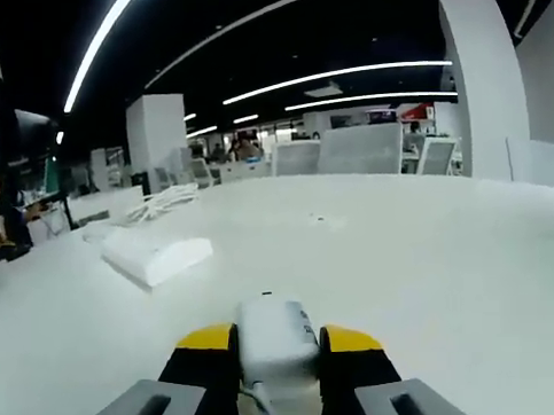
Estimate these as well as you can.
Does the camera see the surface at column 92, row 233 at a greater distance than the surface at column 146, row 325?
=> Yes.
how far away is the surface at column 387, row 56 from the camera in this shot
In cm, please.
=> 349.4 centimetres.
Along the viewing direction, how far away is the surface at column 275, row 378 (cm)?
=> 7.9 centimetres.
